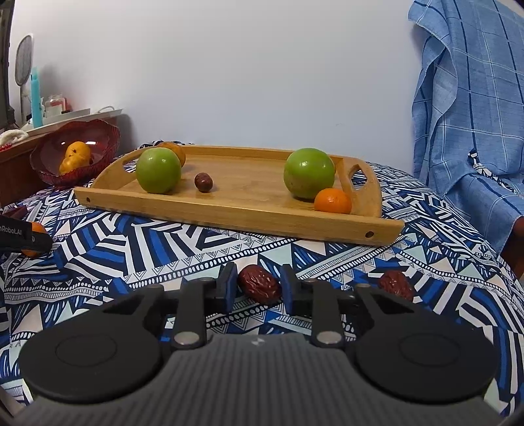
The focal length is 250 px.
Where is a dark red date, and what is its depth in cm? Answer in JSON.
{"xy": [255, 281], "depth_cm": 13.1}
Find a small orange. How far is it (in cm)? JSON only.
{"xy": [331, 200], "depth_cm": 21.5}
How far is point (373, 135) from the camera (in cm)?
63.1
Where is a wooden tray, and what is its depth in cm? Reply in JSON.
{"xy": [250, 197], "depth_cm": 28.1}
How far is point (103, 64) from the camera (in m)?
0.647
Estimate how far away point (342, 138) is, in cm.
65.4
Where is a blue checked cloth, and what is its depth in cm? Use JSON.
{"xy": [454, 117], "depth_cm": 44.2}
